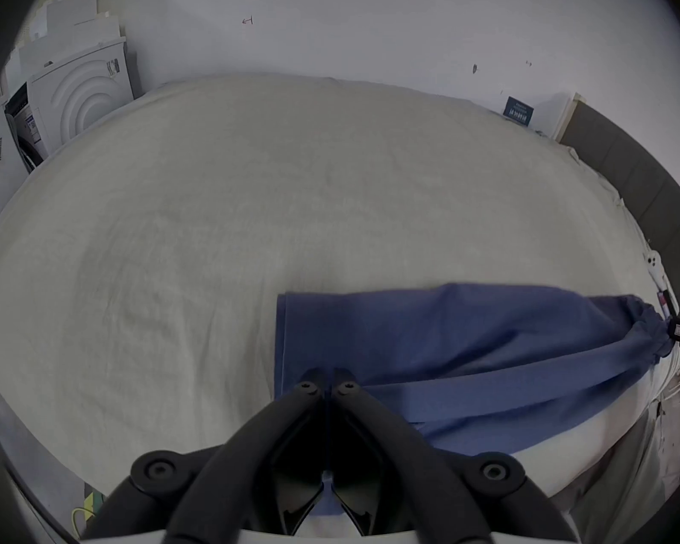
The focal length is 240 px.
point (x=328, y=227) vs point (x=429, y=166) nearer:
point (x=328, y=227)
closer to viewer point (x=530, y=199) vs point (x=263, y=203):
point (x=263, y=203)
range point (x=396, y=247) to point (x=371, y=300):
7 centimetres
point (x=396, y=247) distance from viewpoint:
22 centimetres
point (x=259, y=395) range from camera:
14 centimetres
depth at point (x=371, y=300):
17 centimetres
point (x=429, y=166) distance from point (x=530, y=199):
21 centimetres
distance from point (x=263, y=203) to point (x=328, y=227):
7 centimetres
